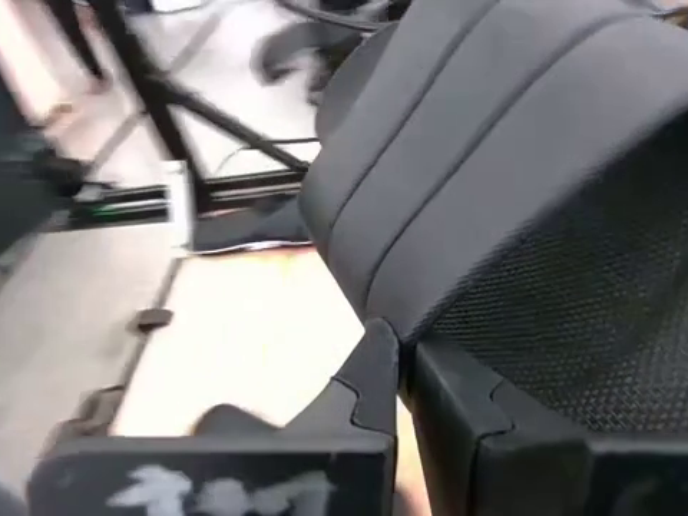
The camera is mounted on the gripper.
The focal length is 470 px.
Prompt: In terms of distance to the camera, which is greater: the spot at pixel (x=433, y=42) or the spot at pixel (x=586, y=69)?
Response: Probably the spot at pixel (x=433, y=42).

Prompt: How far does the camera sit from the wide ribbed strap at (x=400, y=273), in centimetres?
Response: Roughly 11cm.

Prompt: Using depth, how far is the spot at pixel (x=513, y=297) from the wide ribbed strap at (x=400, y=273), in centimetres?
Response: My estimate is 4cm.

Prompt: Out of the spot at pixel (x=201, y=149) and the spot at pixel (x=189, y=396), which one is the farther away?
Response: Farther: the spot at pixel (x=201, y=149)

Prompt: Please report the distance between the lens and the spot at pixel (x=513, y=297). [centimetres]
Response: Looks like 13cm.

